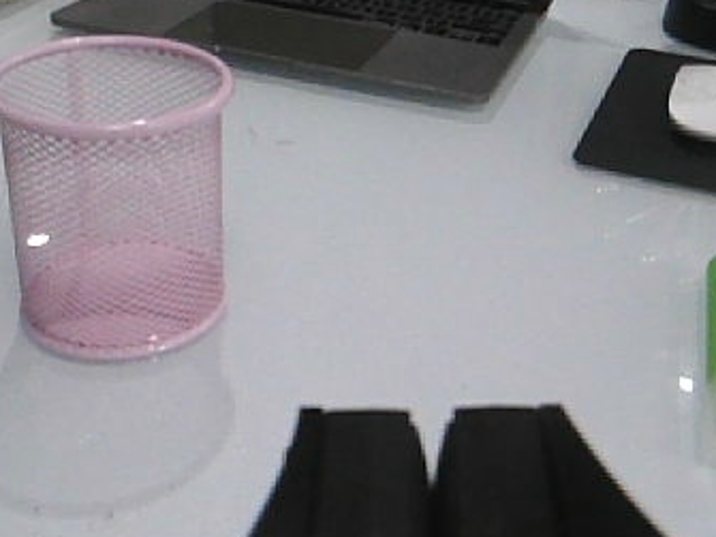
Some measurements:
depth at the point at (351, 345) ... 16.8 inches
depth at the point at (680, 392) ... 16.0 inches
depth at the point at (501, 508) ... 3.9 inches
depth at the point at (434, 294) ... 18.1 inches
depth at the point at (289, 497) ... 3.9 inches
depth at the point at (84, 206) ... 14.8 inches
